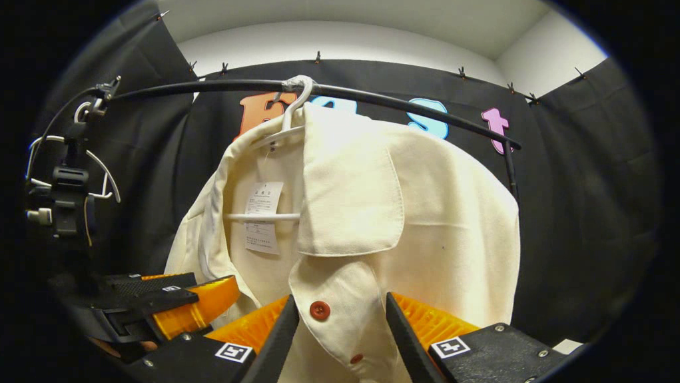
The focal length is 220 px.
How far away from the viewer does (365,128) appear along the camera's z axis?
170 millimetres

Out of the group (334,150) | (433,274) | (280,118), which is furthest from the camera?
(280,118)

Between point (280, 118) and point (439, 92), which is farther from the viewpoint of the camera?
point (439, 92)

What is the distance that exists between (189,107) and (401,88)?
1.215 m

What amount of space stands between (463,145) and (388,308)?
0.952m

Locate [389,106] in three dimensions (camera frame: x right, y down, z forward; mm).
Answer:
(75, -145, 288)

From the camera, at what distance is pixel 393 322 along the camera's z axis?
99 mm

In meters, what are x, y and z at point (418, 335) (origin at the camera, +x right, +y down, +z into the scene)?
(0.036, 0.073, 0.069)

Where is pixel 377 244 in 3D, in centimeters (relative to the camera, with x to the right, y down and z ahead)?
(2.4, 3.8, 12.8)

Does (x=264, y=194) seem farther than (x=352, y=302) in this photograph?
Yes

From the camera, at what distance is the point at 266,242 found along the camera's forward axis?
0.233 metres

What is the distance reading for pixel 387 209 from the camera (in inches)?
5.49

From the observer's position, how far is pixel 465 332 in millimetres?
61

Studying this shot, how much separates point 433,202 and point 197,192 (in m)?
1.032

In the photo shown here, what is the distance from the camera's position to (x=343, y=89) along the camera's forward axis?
267 mm

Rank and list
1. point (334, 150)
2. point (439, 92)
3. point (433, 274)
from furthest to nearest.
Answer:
point (439, 92) > point (334, 150) > point (433, 274)

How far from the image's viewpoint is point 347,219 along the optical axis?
129mm

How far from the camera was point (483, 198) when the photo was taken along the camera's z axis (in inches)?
4.65

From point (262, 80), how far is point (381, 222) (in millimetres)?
261

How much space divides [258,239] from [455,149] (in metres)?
0.235

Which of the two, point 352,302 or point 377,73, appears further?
point 377,73

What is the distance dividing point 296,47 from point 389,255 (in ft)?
5.699

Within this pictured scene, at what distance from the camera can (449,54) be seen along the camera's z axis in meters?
1.473
